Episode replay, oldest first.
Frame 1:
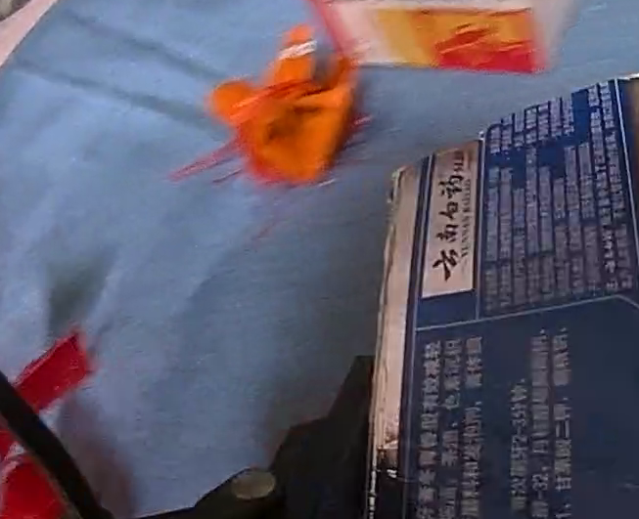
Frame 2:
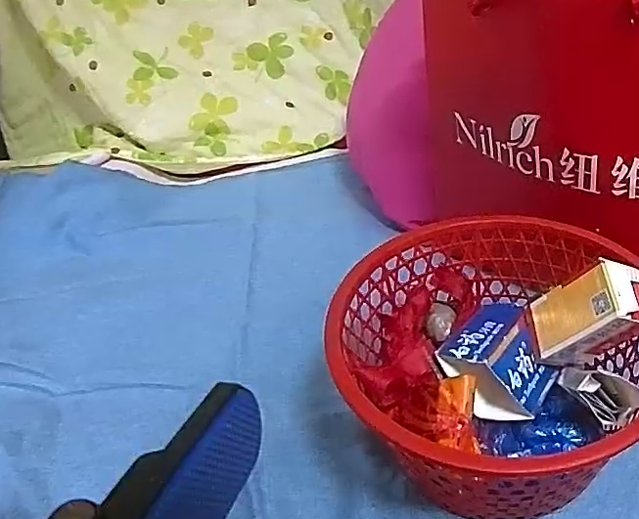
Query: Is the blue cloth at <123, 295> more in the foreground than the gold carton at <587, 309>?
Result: no
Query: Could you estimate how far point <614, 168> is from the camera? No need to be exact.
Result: about 44 cm
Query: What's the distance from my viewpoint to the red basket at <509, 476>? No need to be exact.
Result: about 29 cm
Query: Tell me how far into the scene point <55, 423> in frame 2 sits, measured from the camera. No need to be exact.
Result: about 58 cm
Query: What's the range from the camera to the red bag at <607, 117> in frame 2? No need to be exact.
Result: about 42 cm
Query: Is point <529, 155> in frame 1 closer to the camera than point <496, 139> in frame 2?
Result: yes
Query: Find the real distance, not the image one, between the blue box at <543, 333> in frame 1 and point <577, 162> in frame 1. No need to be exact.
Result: about 3 cm
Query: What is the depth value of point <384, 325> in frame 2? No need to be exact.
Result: about 46 cm
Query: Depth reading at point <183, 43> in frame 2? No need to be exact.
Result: about 120 cm
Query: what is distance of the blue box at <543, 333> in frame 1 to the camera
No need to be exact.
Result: about 8 cm
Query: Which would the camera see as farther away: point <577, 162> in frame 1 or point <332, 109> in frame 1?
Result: point <332, 109> in frame 1
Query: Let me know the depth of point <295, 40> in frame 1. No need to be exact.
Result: about 22 cm
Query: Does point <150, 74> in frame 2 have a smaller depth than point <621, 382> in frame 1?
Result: no
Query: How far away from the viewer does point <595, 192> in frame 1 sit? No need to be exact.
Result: about 9 cm
